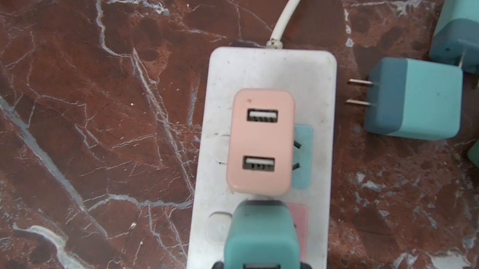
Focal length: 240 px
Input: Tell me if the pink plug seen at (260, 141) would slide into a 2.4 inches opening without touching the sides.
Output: Yep
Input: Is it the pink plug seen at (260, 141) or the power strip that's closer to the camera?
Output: The pink plug
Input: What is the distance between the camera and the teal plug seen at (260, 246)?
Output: 3.2 inches
